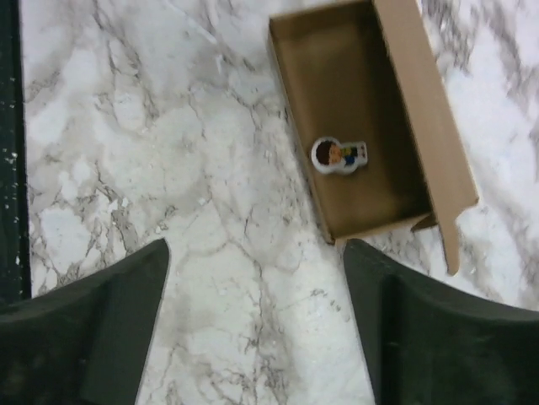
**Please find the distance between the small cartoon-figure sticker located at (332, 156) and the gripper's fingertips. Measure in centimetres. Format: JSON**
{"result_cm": 16.5}

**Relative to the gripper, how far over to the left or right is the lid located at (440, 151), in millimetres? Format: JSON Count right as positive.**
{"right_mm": 121}

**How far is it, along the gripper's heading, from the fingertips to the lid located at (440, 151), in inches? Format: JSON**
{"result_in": 3.3}

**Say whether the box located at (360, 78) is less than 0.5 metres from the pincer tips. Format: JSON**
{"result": true}

